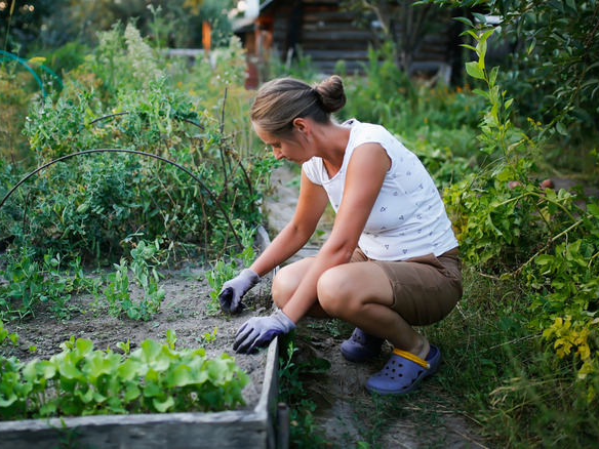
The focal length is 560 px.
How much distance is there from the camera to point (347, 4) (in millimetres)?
9732

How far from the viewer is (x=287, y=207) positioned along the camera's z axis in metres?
4.56

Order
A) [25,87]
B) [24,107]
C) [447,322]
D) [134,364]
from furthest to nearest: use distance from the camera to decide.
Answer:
1. [25,87]
2. [24,107]
3. [447,322]
4. [134,364]

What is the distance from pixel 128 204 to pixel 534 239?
2.10 meters

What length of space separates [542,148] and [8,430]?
106 inches

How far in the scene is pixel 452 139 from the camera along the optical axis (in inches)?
212

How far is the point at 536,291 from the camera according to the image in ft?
8.67

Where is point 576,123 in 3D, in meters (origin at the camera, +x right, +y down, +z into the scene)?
(2.37, -0.86, 4.94)

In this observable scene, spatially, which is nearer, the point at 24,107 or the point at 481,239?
the point at 481,239

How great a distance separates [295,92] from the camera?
1996 mm

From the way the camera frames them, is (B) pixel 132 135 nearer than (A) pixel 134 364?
No

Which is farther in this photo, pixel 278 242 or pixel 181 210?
pixel 181 210

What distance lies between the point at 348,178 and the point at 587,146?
3.99 m

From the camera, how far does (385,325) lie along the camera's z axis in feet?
6.59

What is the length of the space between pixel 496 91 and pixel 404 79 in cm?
554

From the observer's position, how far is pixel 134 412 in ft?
5.17

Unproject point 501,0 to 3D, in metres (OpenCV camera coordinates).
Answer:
(0.86, -0.96, 2.45)

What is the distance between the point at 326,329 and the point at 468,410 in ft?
2.59

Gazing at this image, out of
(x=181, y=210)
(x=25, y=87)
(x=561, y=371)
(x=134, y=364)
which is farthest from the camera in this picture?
(x=25, y=87)

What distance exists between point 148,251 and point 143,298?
206 millimetres

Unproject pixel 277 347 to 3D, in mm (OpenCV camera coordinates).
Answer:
(-75, 415, 1904)

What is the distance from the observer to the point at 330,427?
6.13 ft

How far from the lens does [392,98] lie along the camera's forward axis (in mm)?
6904
